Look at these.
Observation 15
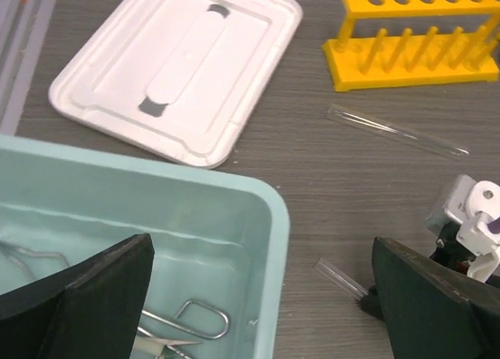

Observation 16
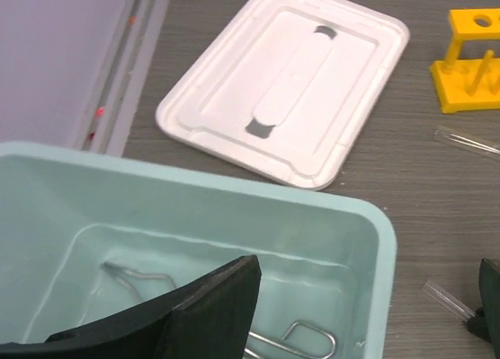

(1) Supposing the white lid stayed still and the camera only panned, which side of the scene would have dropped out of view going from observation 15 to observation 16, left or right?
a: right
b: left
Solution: a
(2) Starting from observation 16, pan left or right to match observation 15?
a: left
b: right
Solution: b
